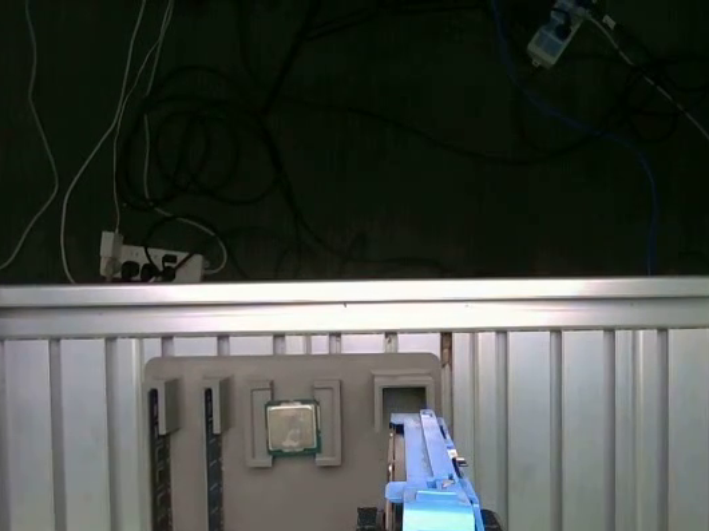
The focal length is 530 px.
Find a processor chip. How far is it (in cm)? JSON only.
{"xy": [294, 427], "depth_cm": 35.9}
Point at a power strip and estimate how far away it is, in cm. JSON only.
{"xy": [154, 261], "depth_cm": 119.8}
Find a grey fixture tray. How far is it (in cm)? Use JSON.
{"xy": [241, 508], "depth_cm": 37.0}
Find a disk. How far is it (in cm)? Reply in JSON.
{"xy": [435, 528], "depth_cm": 11.7}
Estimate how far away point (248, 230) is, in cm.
120.9
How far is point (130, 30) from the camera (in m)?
1.194
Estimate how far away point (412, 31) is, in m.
1.203
